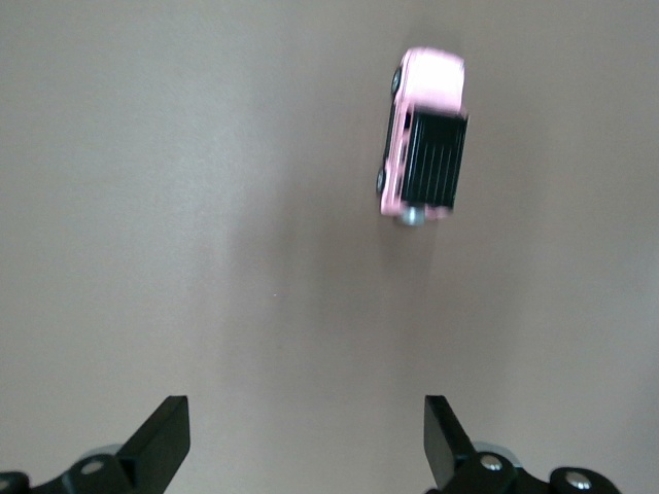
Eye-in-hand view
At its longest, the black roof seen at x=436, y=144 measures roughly 0.062 meters.
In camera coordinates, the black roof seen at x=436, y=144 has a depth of 0.279 meters.
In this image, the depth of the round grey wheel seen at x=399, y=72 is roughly 0.310 meters.
